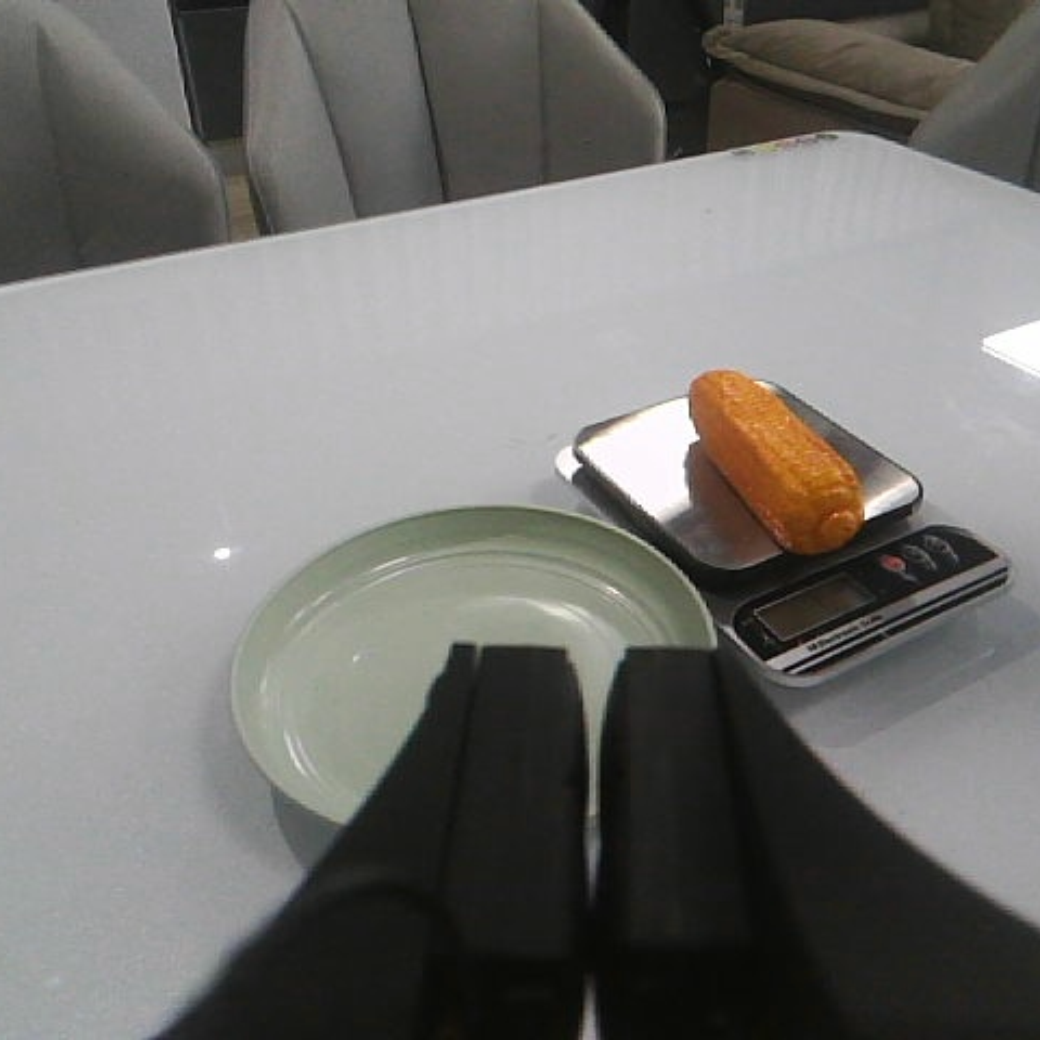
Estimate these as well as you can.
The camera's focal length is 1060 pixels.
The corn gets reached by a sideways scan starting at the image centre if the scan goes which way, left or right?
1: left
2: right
2
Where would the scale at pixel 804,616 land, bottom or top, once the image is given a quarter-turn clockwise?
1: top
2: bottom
2
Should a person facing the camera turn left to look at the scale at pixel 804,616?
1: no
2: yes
2
